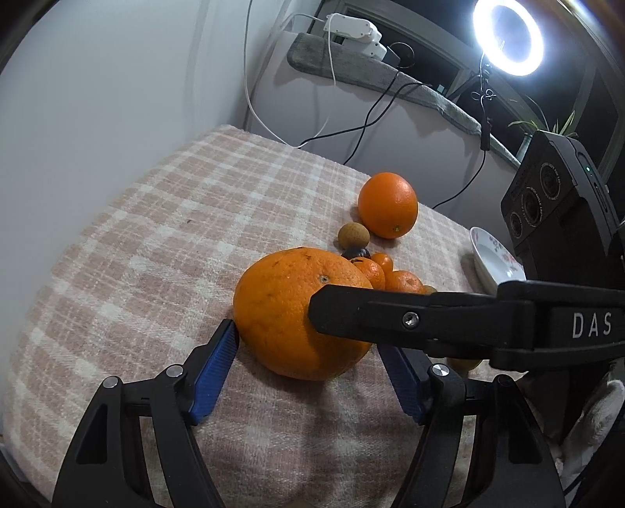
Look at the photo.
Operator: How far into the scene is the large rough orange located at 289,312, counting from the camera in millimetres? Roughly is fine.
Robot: 96 mm
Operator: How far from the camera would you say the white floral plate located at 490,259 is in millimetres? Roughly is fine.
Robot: 314 mm
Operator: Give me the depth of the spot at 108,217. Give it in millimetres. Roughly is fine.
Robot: 142 mm
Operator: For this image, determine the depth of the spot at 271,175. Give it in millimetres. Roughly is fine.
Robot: 257 mm
